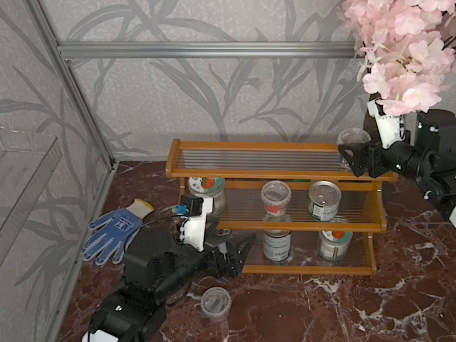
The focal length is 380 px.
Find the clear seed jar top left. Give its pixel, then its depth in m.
(215, 300), 0.866 m
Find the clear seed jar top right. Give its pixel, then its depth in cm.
(349, 135), 80.1 cm
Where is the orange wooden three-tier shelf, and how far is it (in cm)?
(306, 211), 89.4 cm
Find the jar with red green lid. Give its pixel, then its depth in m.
(207, 187), 0.850 m
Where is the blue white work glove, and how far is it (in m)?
(116, 227), 1.061 m
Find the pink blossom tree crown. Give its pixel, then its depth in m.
(421, 7), 0.474 m
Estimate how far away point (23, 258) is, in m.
0.868
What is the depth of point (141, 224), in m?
1.062
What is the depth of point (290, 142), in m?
1.227
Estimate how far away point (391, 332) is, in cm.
87.6
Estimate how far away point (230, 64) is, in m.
1.020
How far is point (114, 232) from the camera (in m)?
1.054
